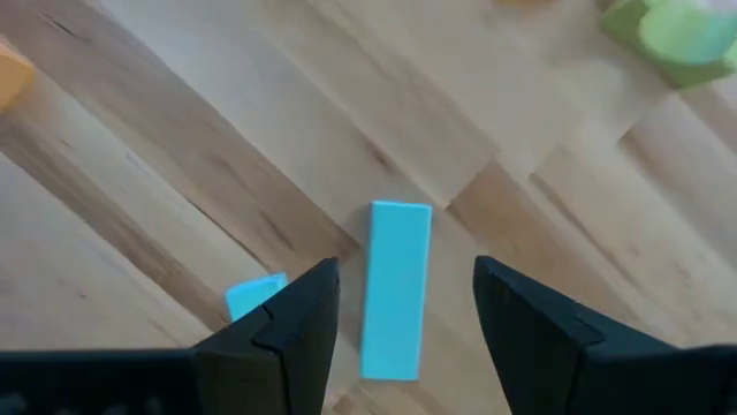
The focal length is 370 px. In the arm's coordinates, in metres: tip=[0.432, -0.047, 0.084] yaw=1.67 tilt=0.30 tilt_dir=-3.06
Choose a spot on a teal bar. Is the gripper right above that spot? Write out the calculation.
Teal bar: pixel (394, 289)
Spot straight below the gripper: (395, 236)
Error right in the picture ≈ -0.001 m
Error up in the picture ≈ -0.028 m
Picture right, in the arm's axes = (cos(yaw), sin(yaw)) = (cos(1.67), sin(1.67)) = (-0.099, 0.995)
Picture up, in the arm's axes = (-sin(yaw), cos(yaw)) = (-0.995, -0.099)
Move = error right × picture right + error up × picture up = -0.001 × (-0.099, 0.995) + (-0.028) × (-0.995, -0.099) = (0.028, 0.002) m
New position = tip + move = (0.432, -0.047) + (0.028, 0.002) = (0.460, -0.045) m
Distance to move = √(0.028² + 0.002²) = 0.028 m
Lined up (within 0.02 m)? 0.028 ≥ 0.02, so no
